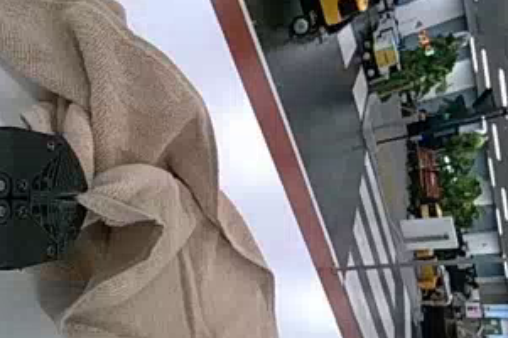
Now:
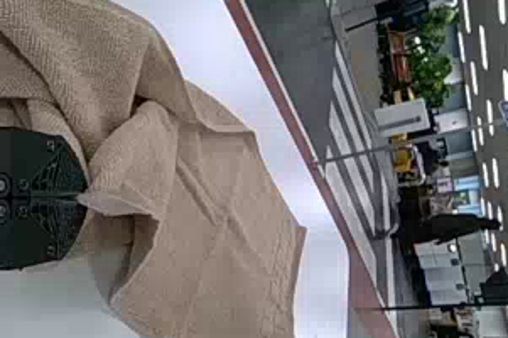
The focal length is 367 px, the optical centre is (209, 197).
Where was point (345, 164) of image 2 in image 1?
[366, 274]
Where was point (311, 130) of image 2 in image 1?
[334, 234]
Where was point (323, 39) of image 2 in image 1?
[354, 148]
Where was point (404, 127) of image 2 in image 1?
[430, 243]
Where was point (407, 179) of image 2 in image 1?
[432, 299]
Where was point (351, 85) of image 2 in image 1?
[379, 194]
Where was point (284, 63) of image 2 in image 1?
[313, 166]
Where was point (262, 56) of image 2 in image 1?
[293, 158]
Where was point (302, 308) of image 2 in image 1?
out of view
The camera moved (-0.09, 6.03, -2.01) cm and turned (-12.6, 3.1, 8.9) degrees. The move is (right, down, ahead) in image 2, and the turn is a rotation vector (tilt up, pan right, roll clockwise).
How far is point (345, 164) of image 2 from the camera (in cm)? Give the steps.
Same point in image 1: (366, 274)
Lens distortion: small
Without the rotation = (366, 274) rotated by (12.6, -3.1, -8.9) degrees = (344, 169)
Shift in y = 169 − 164 = 5 px, too small to triangulate
Estimated depth ≈ 486.1 cm
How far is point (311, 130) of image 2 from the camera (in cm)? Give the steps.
Same point in image 1: (334, 234)
Lens distortion: small
Without the rotation = (334, 234) rotated by (12.6, -3.1, -8.9) degrees = (311, 135)
Shift in y = 135 − 130 = 5 px, too small to triangulate
Estimated depth ≈ 383.0 cm
